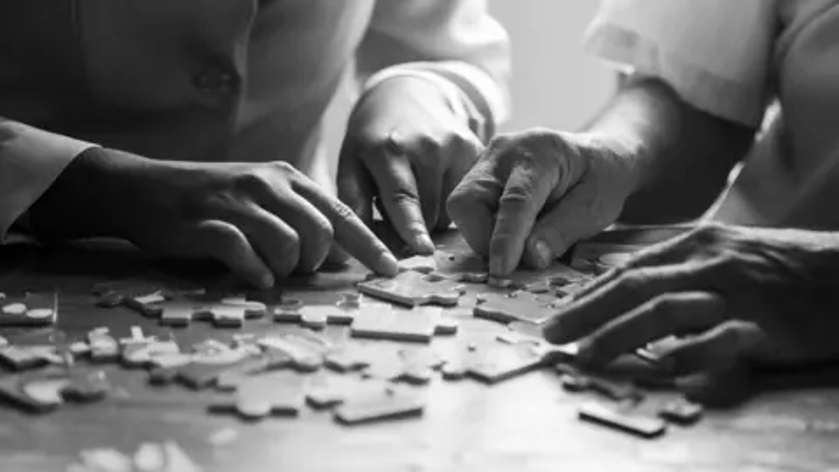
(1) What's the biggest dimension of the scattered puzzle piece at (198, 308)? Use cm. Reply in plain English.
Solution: It's 6.4 cm long.
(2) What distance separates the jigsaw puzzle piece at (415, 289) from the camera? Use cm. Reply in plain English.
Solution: Depth: 76.0 cm.
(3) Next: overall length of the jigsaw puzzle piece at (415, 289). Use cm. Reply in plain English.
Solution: 5.1 cm.
